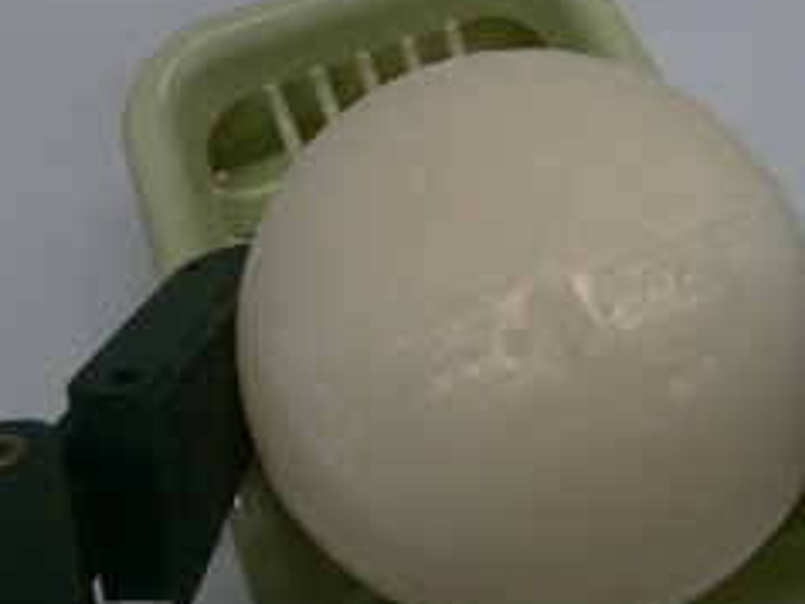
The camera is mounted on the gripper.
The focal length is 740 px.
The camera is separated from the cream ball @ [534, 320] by 6.4 centimeters.
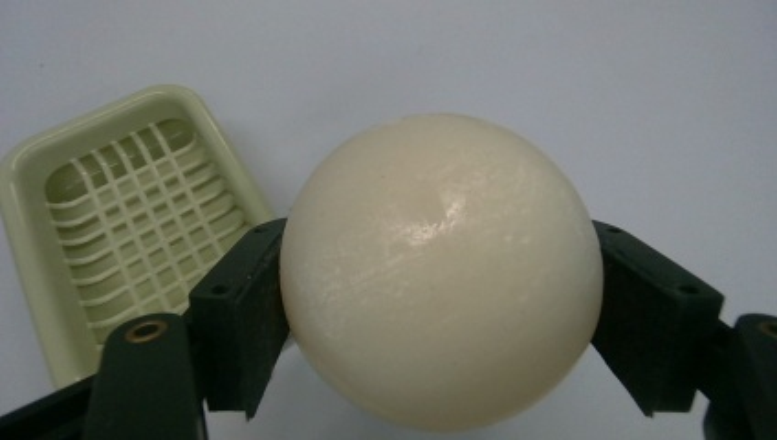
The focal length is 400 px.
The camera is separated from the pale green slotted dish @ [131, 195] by 17.2 centimeters.
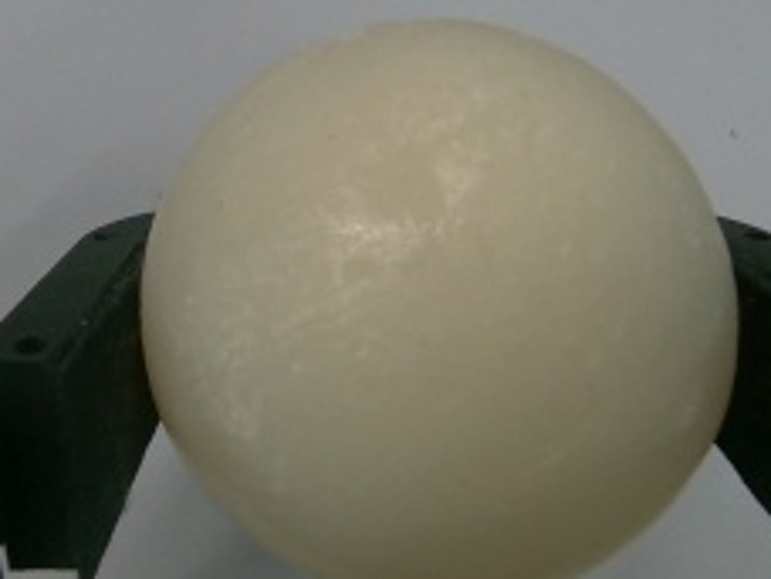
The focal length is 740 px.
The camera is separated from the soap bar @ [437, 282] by 6.4 centimeters.
